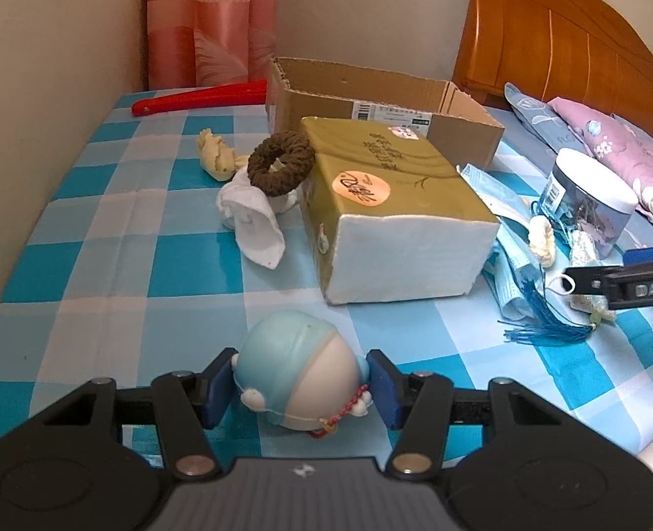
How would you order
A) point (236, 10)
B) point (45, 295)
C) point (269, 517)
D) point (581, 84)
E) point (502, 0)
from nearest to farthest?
point (269, 517) < point (45, 295) < point (236, 10) < point (502, 0) < point (581, 84)

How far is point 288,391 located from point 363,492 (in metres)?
0.063

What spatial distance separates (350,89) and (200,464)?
16.89 inches

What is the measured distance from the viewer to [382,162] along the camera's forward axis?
0.691ft

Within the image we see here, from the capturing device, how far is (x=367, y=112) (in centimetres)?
29.6

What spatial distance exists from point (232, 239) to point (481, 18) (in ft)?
3.914

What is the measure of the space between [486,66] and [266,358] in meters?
1.272

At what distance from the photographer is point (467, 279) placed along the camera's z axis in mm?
213

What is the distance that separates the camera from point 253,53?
0.602 metres

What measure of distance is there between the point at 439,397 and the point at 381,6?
4.220ft

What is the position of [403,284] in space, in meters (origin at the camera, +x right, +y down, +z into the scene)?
(0.043, 0.011, 0.204)

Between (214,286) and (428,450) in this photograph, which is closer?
(428,450)

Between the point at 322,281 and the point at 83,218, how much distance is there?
187mm

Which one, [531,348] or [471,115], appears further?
[471,115]

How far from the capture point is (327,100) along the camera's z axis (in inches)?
11.12

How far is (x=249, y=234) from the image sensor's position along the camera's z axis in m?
0.209

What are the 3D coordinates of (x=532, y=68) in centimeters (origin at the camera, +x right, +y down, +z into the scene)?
(76.3, -71.2, 104.8)

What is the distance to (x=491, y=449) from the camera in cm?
6.2

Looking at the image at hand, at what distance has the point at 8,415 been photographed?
0.383 feet

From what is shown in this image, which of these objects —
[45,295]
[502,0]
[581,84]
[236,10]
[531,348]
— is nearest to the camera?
[45,295]

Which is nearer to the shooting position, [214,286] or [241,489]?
[241,489]

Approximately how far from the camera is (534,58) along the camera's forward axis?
102.6 centimetres

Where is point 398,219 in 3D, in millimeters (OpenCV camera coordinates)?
(35, -22, 174)
